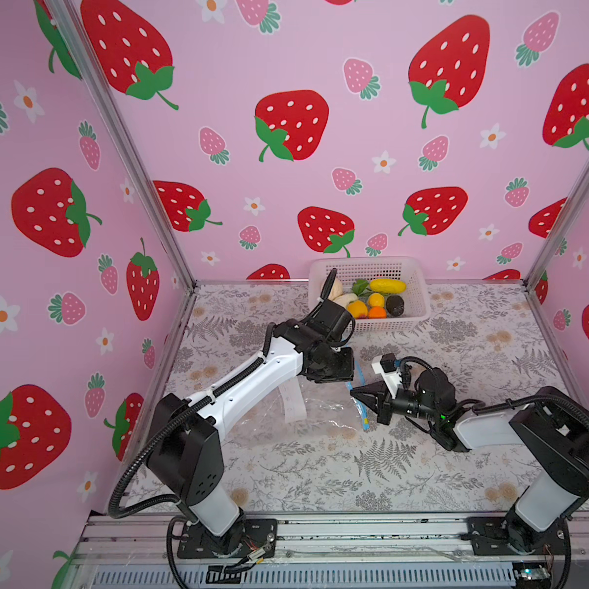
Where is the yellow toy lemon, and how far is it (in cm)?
(376, 300), 113.6 cm
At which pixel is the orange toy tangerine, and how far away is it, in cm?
(376, 311), 110.8 cm
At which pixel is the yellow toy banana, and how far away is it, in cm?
(383, 285), 116.8 cm
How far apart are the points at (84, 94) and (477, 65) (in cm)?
86.3
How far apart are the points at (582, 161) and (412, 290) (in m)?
0.56
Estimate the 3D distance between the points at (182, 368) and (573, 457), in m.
0.94
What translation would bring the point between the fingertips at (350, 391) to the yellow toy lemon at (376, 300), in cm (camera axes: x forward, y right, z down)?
30.7, 8.8, -22.5
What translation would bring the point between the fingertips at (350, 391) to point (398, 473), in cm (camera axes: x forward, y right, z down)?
1.7, 11.4, 19.7
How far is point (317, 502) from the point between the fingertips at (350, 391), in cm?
25.6
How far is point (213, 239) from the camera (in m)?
1.13
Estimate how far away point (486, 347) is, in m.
1.07
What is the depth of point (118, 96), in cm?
82.2
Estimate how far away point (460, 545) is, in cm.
75.0
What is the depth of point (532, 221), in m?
1.10
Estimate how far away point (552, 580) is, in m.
0.71
